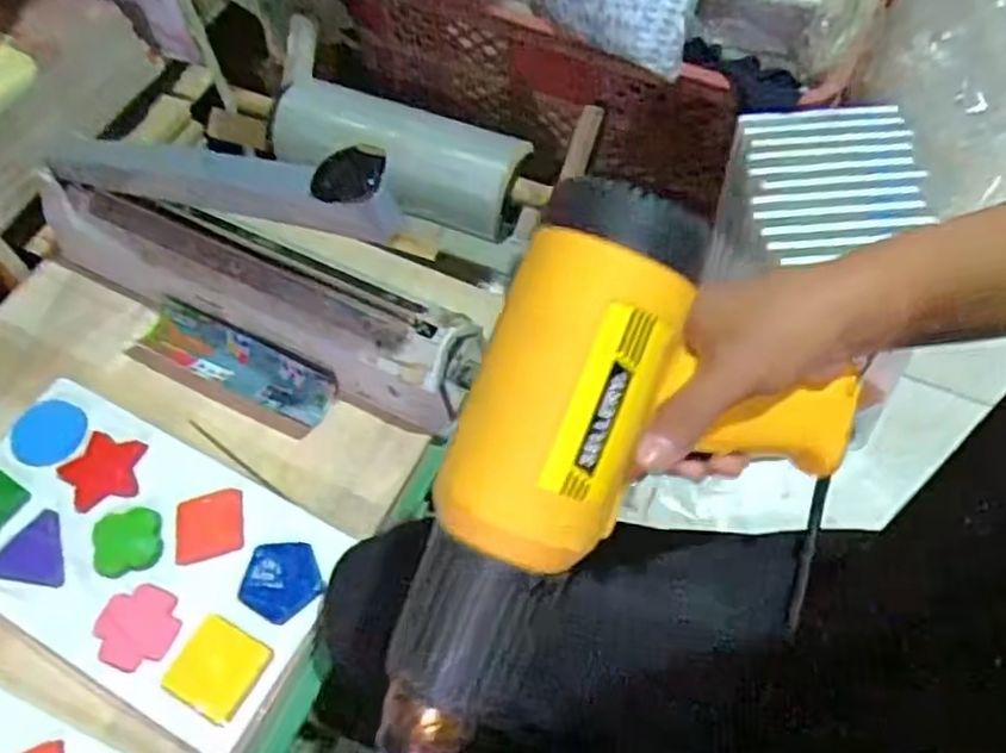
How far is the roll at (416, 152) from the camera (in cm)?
88.9
